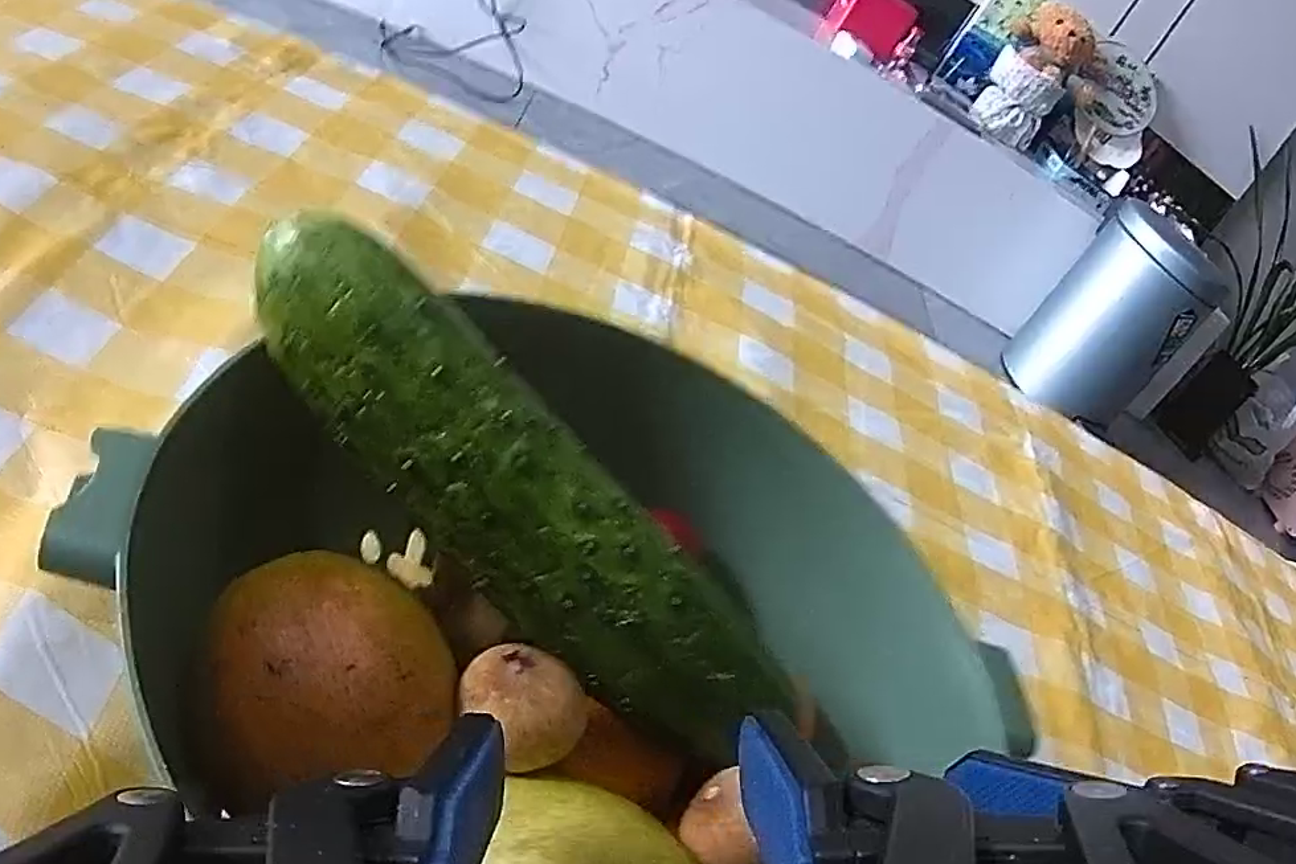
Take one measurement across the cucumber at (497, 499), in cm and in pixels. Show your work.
True size: about 3.5 cm
Edge pixels: (443, 551), (570, 432)
Size in pixels = sqrt((570 - 443)^2 + (551 - 432)^2) = 174 px
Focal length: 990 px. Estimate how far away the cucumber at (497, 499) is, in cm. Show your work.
Distance from the camera = focal length * true size / size in pixels = 990 * 3.5 / 174 = 19.9 cm
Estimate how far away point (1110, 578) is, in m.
0.48
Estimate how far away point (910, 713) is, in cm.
24.6
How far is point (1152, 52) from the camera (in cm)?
164.4
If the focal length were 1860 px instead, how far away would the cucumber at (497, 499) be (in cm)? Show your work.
Distance from the camera = focal length * true size / size in pixels = 1860 * 3.5 / 174 = 37.4 cm
